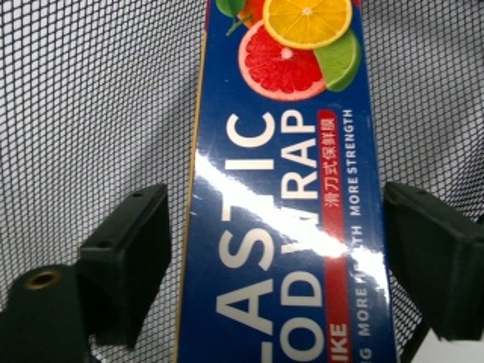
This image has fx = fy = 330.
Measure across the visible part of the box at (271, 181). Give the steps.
Physical size ≈ 4.5 cm
Endpoints: (192, 181), (378, 181)
Size in pixels = 378 - 192 = 186 px
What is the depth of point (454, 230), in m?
0.07
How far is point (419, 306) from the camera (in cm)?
7.7
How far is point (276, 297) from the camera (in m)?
0.07
